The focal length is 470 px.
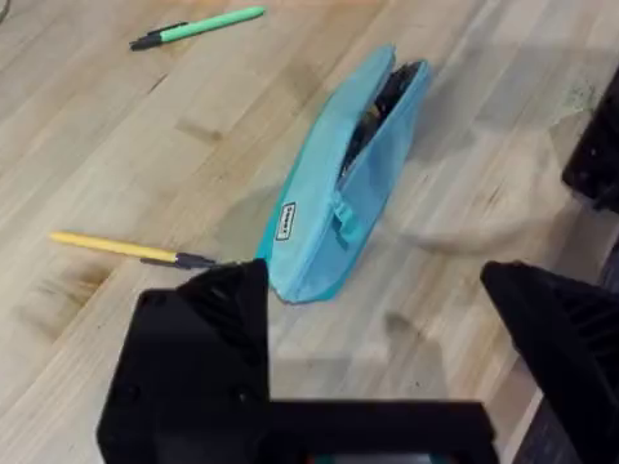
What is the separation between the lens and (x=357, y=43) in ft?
1.650

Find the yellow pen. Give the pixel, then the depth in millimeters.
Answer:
(129, 249), 396 millimeters

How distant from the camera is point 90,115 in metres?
0.442

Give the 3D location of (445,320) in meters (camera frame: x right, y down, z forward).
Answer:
(0.117, 0.076, 0.416)

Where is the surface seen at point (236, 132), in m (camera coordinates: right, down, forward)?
(-0.071, -0.097, 0.453)

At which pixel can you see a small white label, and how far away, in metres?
(285,221), 0.379 metres

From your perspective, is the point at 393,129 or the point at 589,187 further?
the point at 589,187

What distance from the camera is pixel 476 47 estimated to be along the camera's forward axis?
518 mm

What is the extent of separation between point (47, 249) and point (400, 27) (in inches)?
16.53

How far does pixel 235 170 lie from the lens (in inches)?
17.32

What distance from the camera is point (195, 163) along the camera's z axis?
0.438m

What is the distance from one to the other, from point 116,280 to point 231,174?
14.1 centimetres

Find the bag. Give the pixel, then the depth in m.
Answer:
(348, 174), 0.344 m

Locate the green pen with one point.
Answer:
(199, 25)

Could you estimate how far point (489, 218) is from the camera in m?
0.453

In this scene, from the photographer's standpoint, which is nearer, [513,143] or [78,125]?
[78,125]

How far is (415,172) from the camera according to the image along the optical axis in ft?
1.511

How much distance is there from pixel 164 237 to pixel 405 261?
217 mm

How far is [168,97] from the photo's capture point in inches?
18.01

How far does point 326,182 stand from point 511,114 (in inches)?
10.21

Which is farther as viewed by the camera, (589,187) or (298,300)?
(589,187)
